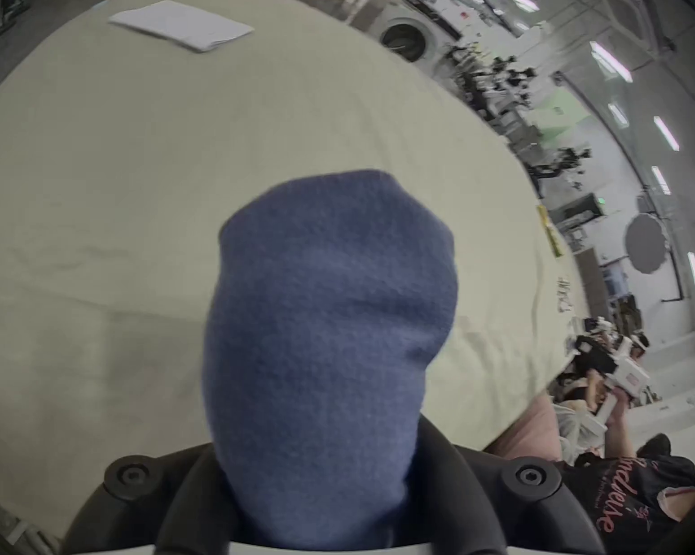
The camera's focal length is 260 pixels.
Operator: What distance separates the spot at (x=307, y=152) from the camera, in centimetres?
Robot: 26.1 centimetres
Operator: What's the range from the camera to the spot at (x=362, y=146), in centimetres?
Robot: 32.5 centimetres
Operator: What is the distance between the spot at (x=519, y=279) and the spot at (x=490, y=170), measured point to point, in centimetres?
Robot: 37.2 centimetres
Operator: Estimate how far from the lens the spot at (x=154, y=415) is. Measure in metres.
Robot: 0.117 metres
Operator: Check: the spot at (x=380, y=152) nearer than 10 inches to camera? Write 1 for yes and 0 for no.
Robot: 0
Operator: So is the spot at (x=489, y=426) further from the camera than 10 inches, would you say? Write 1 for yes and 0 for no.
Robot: 1
